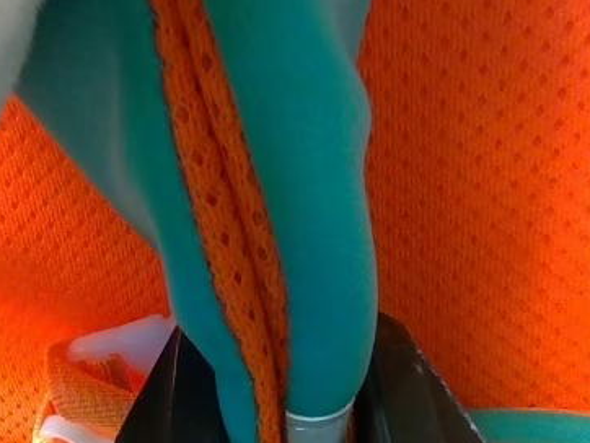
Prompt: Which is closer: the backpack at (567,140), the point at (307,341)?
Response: The point at (307,341).

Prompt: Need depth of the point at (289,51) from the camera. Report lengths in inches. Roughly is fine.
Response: 3 inches.

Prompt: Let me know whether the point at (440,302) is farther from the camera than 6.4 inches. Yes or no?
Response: No.

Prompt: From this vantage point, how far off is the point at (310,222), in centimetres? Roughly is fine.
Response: 7 centimetres.

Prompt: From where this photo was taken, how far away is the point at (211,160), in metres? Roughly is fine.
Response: 0.07 metres.

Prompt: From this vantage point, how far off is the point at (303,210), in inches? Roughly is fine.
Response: 3 inches.

